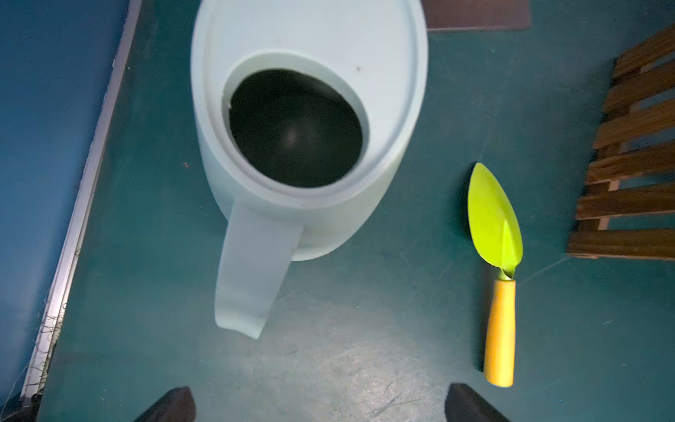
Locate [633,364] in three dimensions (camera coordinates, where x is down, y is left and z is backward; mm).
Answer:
(166, -340, -312)

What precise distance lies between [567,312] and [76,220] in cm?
50.0

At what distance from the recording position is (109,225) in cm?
22.5

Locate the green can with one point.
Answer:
(307,66)

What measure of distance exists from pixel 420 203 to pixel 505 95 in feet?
0.463

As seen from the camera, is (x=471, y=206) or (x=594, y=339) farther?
(x=594, y=339)

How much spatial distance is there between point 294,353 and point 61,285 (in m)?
0.218

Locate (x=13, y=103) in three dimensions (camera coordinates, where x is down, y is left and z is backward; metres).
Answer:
(-0.085, 0.271, -0.212)

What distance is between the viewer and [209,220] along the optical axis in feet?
0.782

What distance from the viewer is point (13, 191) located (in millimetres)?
207

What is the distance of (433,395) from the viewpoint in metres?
0.268

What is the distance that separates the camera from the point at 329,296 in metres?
0.254

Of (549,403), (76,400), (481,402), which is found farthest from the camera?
(549,403)

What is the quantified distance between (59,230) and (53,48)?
0.146 meters

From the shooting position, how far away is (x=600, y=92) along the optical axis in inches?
12.42

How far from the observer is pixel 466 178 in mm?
284

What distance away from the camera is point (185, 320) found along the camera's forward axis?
0.231m

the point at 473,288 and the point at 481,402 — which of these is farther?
the point at 473,288
